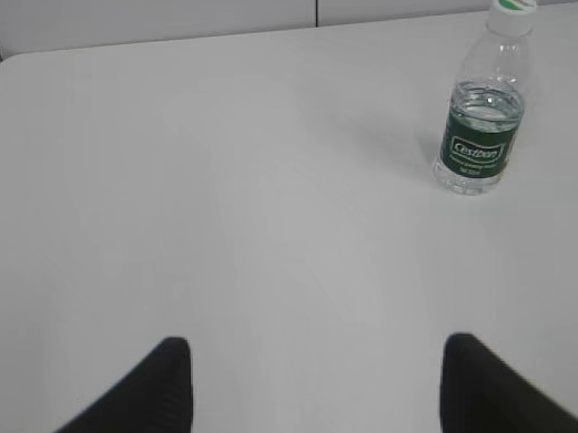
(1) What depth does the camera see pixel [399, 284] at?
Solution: The camera is 43.9cm from pixel [399, 284].
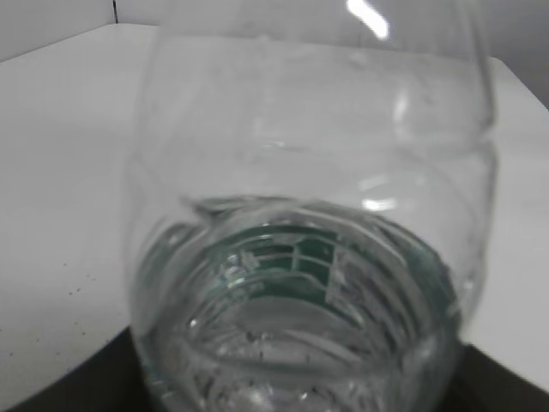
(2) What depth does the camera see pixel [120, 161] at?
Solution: The camera is 29.9cm from pixel [120, 161].
